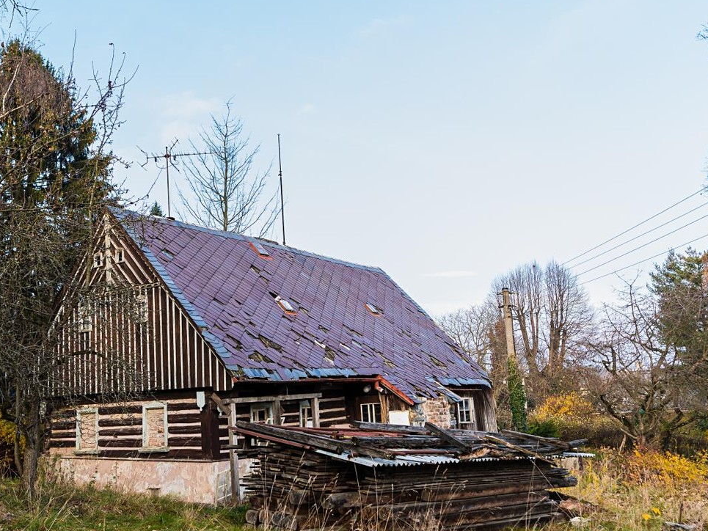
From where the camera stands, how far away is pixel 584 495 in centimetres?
1360

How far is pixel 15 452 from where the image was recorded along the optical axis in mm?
11201

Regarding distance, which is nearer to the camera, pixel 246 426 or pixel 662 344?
pixel 246 426

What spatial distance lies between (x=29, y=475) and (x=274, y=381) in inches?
197

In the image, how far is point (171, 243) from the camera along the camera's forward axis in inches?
656

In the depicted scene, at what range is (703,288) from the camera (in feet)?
92.5

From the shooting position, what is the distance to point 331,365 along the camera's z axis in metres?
15.6

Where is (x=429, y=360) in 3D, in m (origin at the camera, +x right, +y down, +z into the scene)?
(2.37, 3.08, 21.11)

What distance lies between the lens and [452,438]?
35.9ft

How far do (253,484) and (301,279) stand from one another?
1036cm

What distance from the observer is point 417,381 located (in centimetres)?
1838

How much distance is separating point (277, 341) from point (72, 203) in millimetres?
6394

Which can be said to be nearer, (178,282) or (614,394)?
(178,282)

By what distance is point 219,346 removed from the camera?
13115 millimetres

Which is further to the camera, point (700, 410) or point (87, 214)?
point (700, 410)

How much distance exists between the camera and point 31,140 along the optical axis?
8.21 metres

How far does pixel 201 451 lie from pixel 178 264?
489 centimetres

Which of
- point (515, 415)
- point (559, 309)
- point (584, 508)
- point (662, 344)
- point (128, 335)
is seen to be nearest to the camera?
point (584, 508)

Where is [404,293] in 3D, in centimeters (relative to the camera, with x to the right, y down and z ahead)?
(199, 119, 2691)

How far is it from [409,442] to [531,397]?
93.7 ft

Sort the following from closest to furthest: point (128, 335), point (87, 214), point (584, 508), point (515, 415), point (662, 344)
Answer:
point (87, 214) < point (584, 508) < point (128, 335) < point (662, 344) < point (515, 415)

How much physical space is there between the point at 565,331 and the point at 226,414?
3799cm

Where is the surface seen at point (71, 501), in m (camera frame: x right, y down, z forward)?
(-5.19, 4.33, 11.18)
